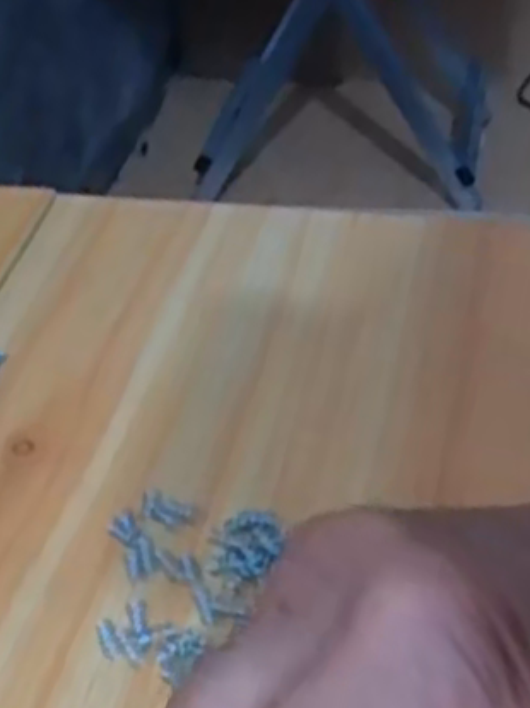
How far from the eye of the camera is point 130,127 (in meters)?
1.556

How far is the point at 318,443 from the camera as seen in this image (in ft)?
1.160

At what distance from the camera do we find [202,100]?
1706mm

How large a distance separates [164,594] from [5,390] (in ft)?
0.355

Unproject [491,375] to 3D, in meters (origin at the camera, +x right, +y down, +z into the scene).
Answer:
(0.076, 0.008, 0.374)

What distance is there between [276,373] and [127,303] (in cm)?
7.7

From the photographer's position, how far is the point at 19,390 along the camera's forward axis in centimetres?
37.6

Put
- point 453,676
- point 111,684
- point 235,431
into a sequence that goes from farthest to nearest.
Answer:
point 235,431 → point 111,684 → point 453,676

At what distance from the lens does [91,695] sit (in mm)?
282

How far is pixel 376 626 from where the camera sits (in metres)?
0.172

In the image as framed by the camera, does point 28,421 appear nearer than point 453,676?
No

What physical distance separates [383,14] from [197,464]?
109.3 cm

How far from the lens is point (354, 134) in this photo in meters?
1.552

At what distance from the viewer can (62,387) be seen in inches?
14.86

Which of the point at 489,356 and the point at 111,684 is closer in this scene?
the point at 111,684

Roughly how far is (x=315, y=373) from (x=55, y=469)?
9.8cm

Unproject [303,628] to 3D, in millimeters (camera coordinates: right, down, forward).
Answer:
(6, 46, 182)

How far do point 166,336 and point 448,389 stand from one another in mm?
103

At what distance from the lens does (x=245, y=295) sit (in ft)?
1.367

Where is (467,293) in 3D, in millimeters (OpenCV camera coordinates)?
(74, -22, 411)

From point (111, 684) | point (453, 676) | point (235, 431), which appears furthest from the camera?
point (235, 431)

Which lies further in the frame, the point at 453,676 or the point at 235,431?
the point at 235,431
